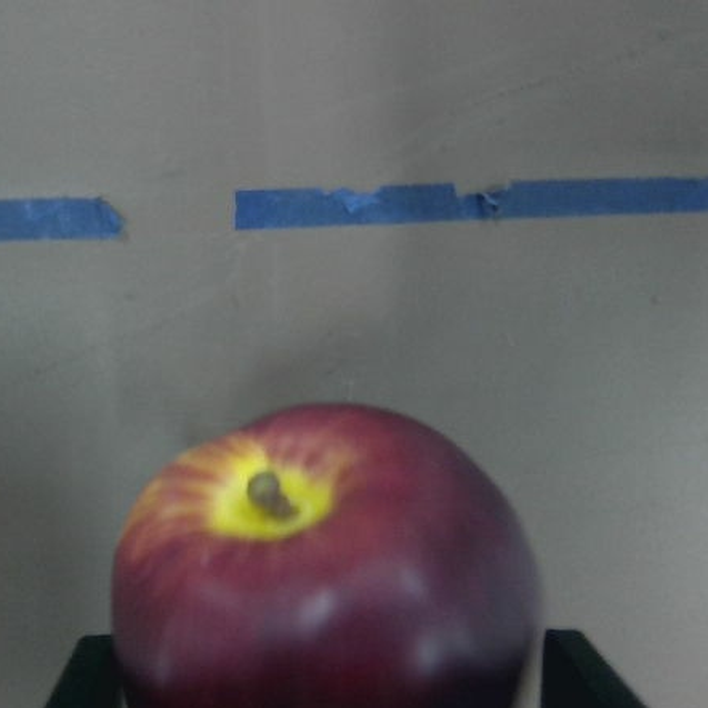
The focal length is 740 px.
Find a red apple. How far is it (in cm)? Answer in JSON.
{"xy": [325, 585], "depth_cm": 15.4}
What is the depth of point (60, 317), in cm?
18.7
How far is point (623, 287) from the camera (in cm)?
20.8
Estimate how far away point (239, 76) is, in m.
0.184
